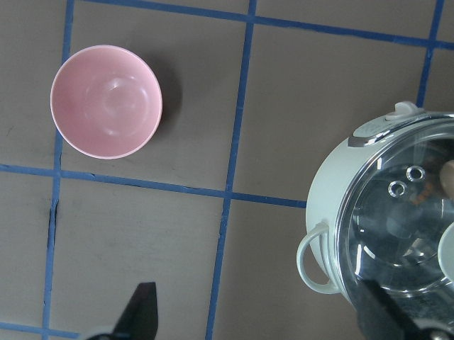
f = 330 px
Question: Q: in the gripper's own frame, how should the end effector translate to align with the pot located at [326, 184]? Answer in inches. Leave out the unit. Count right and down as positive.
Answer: [3.9, -0.7]

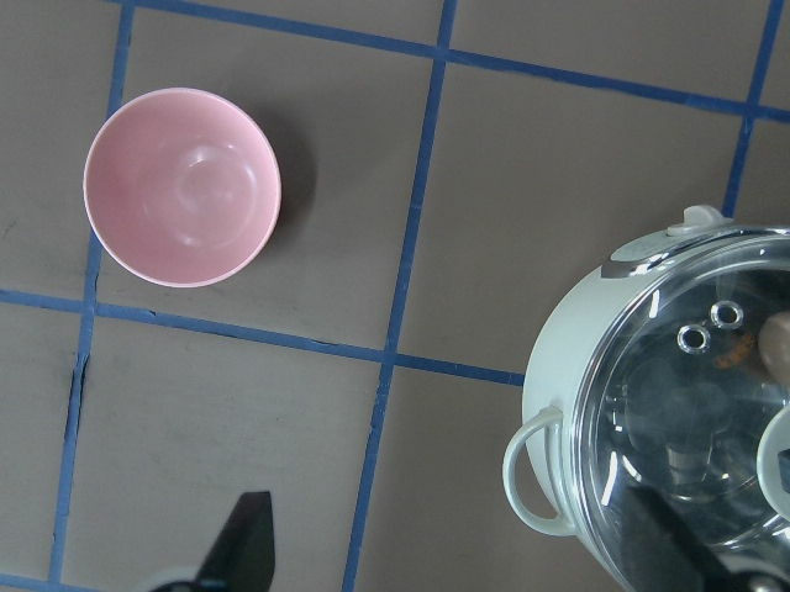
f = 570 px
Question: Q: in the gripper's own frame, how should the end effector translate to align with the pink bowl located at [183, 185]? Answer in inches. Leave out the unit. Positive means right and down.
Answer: [-6.9, -4.5]

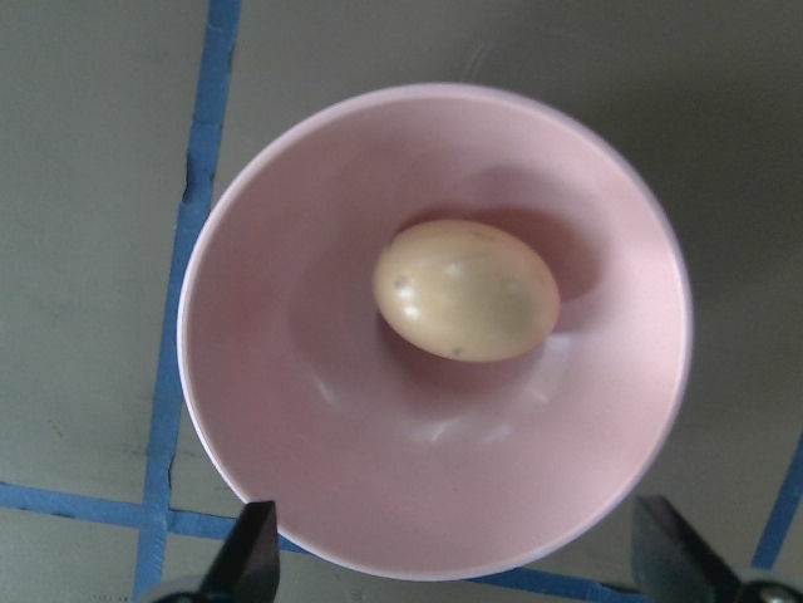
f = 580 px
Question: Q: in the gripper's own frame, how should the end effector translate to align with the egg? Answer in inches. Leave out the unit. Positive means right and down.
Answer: [0.2, -2.4]

